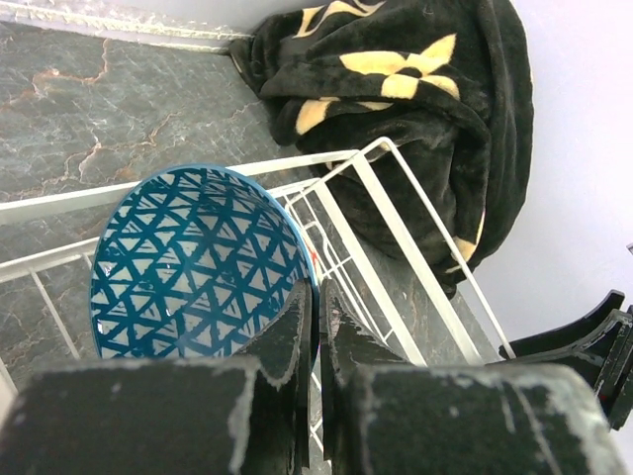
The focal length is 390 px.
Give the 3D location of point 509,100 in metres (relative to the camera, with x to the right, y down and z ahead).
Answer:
(0.218, -0.159, 0.446)

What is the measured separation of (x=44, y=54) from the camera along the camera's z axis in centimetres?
29.2

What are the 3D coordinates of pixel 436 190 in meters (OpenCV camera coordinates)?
(0.127, -0.052, 0.430)

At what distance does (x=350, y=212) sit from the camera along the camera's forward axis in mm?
481

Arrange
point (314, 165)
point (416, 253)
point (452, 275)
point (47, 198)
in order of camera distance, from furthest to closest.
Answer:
point (452, 275) → point (314, 165) → point (416, 253) → point (47, 198)

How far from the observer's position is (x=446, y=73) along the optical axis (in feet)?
1.364

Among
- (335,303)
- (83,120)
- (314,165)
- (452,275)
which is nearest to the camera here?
(335,303)

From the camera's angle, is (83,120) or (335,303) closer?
(335,303)

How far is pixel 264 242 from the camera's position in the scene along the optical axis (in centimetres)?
18.3

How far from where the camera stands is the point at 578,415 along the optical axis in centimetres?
3.1

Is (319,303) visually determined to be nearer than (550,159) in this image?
Yes

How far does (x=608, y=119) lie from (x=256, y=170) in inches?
21.65

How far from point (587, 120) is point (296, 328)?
633mm

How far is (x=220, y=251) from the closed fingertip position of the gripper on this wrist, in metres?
0.069

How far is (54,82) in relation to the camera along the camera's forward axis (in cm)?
28.7

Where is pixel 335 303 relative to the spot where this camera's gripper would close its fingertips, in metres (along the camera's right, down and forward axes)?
(0.006, 0.000, -0.038)

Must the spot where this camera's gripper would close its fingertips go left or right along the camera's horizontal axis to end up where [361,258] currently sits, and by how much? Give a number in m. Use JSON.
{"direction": "right", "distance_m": 0.042}

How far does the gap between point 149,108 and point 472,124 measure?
324 mm

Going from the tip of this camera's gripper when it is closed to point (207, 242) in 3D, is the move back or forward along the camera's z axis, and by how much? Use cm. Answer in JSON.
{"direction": "forward", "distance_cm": 4.6}

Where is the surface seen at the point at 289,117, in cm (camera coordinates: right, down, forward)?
(-3.9, -14.0, 45.0)

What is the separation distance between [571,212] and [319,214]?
41.3 cm

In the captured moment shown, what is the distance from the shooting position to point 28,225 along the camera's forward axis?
0.761ft

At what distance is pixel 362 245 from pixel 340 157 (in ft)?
0.598

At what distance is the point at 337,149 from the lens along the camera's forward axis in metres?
0.453

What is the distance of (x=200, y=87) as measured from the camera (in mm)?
412

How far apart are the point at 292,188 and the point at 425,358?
0.294 metres

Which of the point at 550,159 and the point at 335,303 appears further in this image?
the point at 550,159
